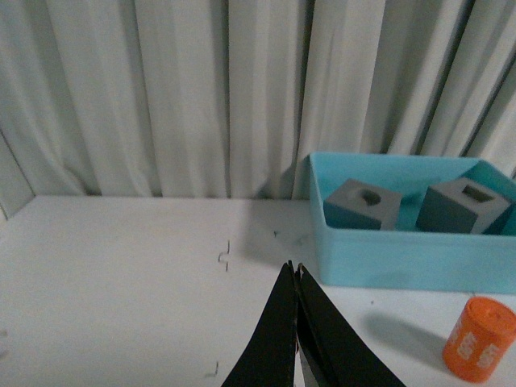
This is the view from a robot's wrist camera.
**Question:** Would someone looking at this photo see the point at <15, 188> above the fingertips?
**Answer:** Yes.

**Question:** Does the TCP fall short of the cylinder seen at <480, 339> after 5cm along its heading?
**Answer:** Yes.

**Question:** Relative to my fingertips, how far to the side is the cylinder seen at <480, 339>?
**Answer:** 0.205m right.

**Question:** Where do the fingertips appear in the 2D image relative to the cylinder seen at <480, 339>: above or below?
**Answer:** Above.

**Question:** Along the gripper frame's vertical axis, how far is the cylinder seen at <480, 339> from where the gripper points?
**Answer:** 0.202m down.

